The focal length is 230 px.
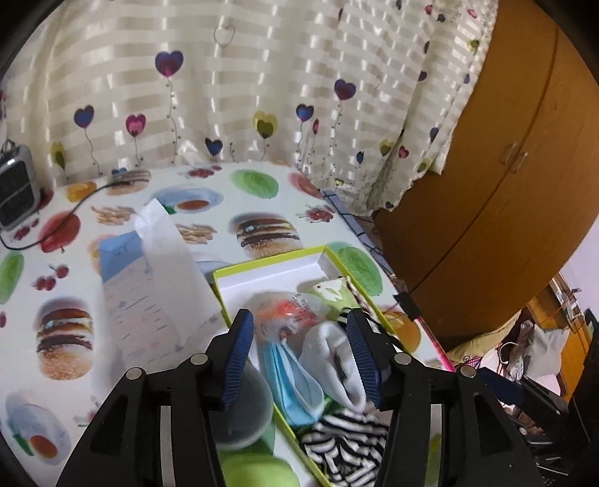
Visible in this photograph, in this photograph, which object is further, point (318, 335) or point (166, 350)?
point (318, 335)

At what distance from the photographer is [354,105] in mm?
558

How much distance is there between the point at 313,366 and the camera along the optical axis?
0.16 metres

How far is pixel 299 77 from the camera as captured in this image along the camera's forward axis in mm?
411

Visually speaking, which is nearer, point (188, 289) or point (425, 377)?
point (425, 377)

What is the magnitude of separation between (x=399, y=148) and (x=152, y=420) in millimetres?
941

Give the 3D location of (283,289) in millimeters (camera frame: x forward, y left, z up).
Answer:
(272, 18, -42)

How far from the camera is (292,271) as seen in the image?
297 millimetres

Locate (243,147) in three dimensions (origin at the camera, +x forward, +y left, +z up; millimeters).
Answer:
(524, 140, 268)

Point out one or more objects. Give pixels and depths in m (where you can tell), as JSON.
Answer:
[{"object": "pale rolled sock", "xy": [337, 360], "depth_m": 0.156}, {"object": "round clear lid", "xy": [243, 412]}, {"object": "small grey heater", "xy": [15, 191]}, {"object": "soft tissue pack", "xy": [150, 292], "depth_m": 0.142}, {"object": "blue face mask", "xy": [296, 382], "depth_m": 0.159}, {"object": "black-and-white striped cloth", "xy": [344, 446], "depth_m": 0.121}]

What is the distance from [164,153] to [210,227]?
0.940 ft

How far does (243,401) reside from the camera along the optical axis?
0.13m

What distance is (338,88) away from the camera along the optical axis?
51.1 centimetres

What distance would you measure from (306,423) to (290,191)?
37.6cm

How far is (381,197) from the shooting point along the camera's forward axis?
922mm

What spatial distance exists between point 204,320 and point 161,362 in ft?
0.16

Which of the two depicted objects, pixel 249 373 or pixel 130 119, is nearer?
pixel 249 373

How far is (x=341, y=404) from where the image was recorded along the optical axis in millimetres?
143
